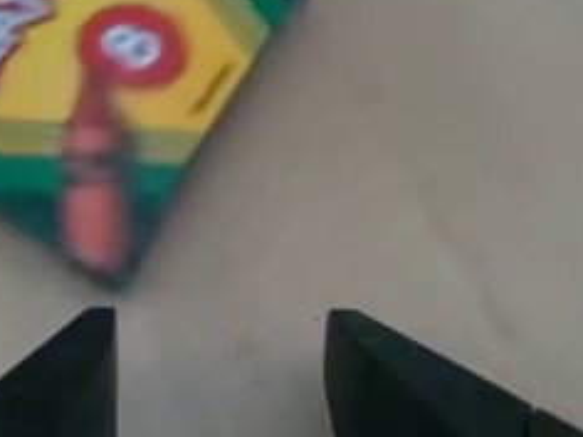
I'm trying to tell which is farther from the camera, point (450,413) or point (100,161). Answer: point (100,161)
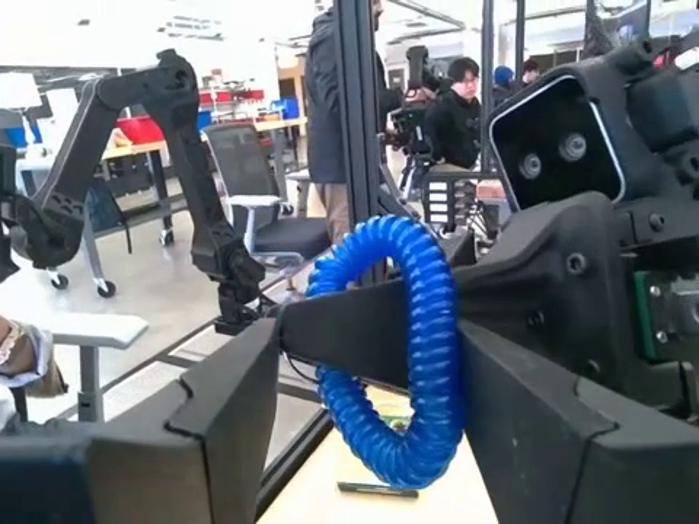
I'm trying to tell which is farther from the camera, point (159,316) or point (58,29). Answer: point (58,29)
